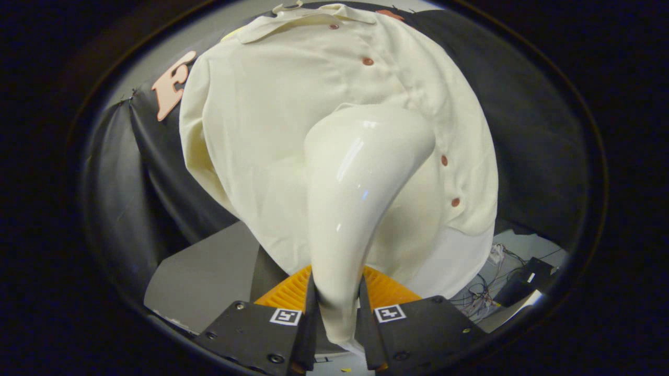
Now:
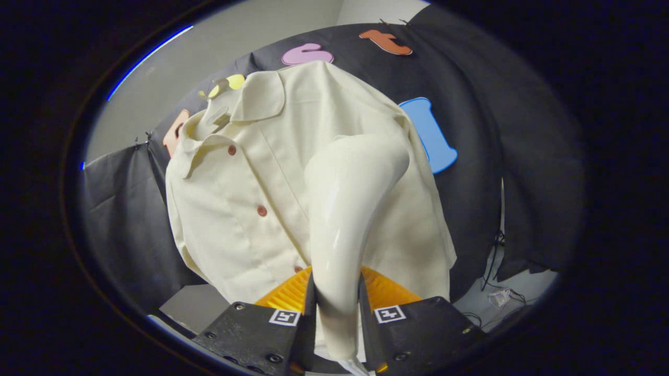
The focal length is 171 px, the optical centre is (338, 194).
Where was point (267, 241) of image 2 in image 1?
[361, 73]
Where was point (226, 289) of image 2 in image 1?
[240, 183]
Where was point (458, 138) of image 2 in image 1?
hidden
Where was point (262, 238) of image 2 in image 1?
[353, 71]
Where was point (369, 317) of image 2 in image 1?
on the gripper
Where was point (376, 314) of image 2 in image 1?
on the gripper
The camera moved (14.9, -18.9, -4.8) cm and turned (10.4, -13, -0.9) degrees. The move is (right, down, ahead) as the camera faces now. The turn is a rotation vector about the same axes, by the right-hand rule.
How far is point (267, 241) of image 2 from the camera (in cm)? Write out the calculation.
In image 1: (361, 73)
Lens distortion: too large to triangulate
Depth ≈ 19.9 cm
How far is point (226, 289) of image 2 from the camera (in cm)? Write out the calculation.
In image 1: (240, 183)
Lens distortion: too large to triangulate
Depth ≈ 22.0 cm
